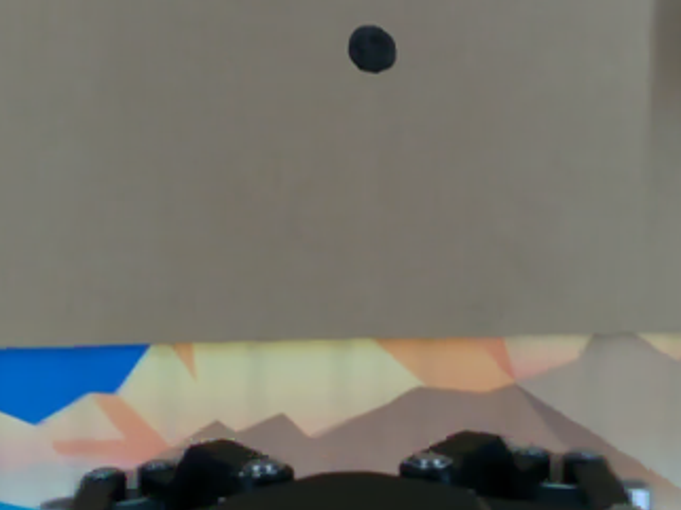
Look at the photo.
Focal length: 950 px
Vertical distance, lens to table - 0.437 m
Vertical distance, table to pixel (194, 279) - 0.000 m
